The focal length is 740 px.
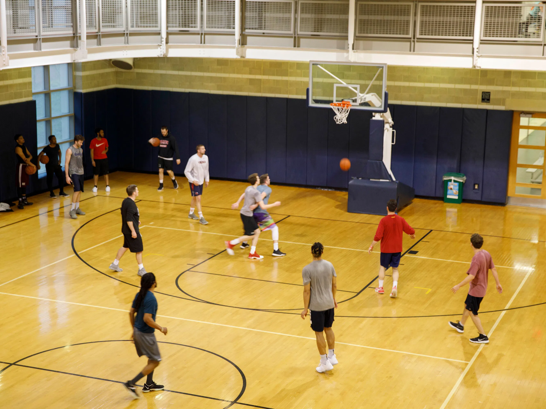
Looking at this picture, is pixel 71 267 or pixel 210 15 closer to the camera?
pixel 71 267

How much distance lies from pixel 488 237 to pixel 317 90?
18.1 ft

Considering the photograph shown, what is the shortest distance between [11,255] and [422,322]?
8045mm

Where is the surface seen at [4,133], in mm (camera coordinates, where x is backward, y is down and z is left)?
(-18287, -1772, 6662)

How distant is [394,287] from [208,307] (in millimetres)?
3125

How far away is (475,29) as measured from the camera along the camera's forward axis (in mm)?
16437

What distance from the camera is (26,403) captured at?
866cm

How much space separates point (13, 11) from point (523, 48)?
10781 millimetres

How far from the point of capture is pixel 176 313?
11.6 m

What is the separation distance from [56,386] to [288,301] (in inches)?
171

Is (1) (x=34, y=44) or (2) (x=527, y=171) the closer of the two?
(1) (x=34, y=44)

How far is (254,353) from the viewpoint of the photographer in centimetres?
1022

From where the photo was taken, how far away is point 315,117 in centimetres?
2116

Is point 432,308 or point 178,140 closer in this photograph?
point 432,308

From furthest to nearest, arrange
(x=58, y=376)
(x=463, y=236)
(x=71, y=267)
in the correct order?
(x=463, y=236) → (x=71, y=267) → (x=58, y=376)

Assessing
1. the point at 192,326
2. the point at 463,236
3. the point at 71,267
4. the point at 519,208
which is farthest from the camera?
the point at 519,208

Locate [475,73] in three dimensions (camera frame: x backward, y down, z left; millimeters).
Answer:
(-19574, -3451, -5342)

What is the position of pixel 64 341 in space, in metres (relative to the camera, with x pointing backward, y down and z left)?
(-10.47, 1.94, 2.96)

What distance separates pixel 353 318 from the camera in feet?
37.9

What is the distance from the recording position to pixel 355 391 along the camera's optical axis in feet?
29.9

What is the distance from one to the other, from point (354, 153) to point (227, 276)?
338 inches

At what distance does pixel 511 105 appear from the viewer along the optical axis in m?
19.3

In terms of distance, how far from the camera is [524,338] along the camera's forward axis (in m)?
10.9
